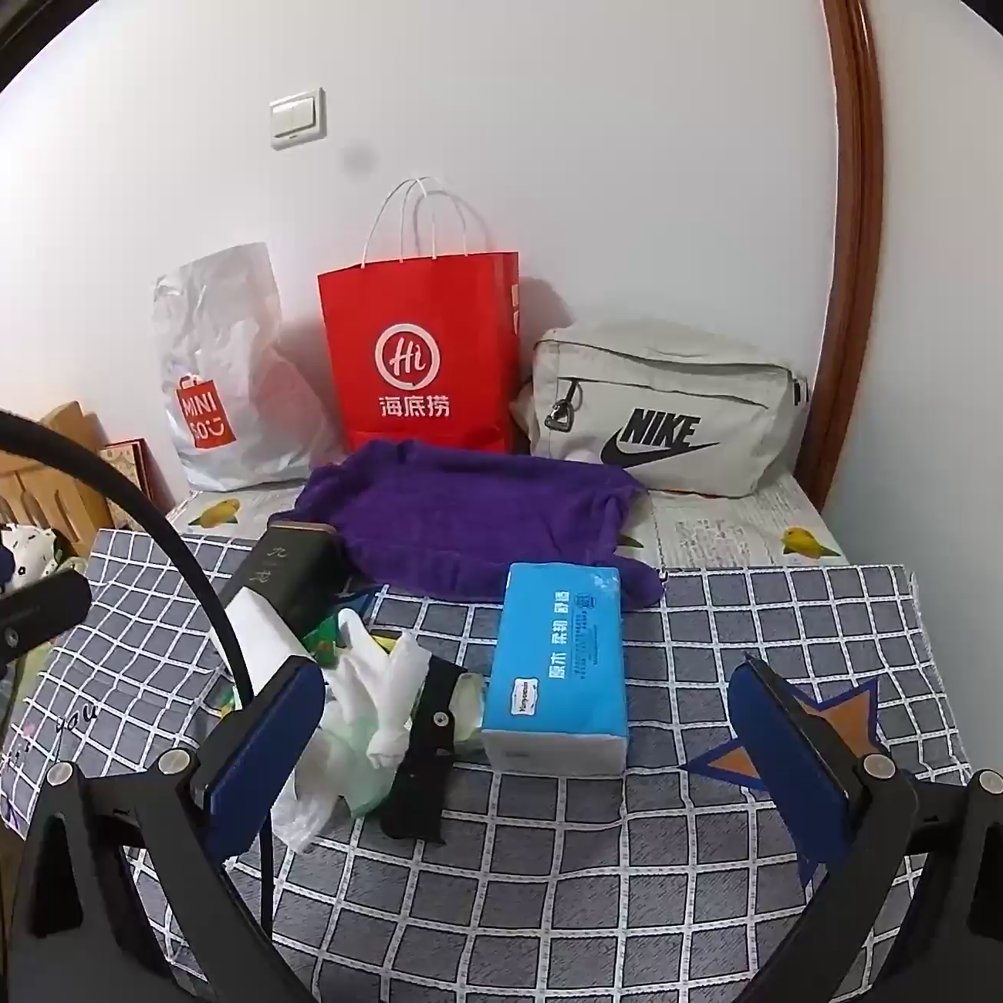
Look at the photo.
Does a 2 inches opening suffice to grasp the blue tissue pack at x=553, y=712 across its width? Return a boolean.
False
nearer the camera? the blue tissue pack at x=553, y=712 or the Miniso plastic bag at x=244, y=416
blue tissue pack
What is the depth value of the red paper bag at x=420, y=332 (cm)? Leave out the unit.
51.4
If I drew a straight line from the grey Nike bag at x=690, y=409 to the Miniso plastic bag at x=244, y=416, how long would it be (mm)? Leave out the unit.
544
